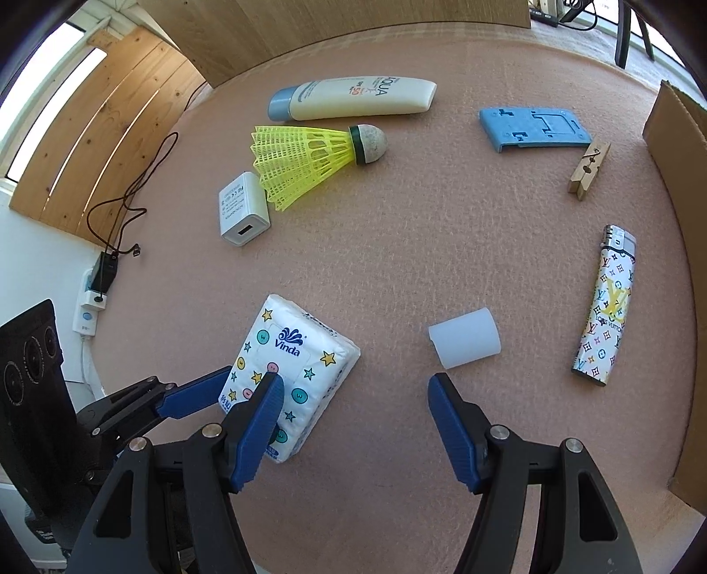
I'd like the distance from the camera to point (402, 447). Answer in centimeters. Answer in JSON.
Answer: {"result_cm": 12.0}
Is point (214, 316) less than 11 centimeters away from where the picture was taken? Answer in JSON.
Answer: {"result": false}
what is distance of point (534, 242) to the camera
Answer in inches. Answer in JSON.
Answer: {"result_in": 4.5}
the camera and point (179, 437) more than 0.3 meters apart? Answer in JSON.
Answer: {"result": false}
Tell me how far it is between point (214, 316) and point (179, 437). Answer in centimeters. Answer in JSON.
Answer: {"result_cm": 12.4}
